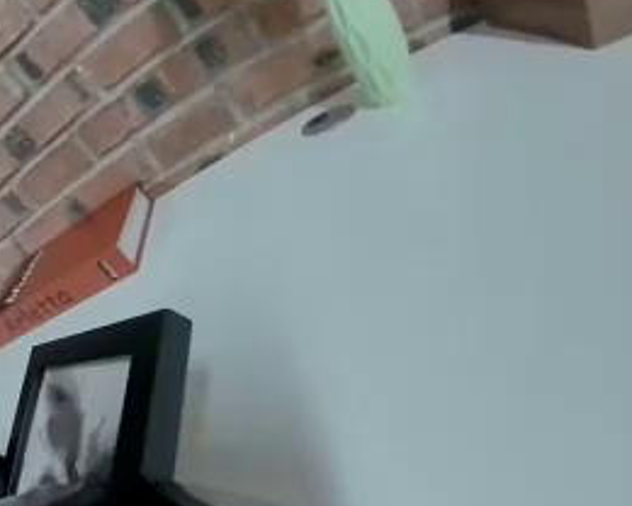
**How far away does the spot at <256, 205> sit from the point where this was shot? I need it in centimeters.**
31.5 cm

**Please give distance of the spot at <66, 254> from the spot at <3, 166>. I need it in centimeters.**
17.5 cm

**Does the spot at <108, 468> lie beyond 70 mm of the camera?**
yes

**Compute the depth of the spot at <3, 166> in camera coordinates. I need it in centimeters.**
36.1 cm

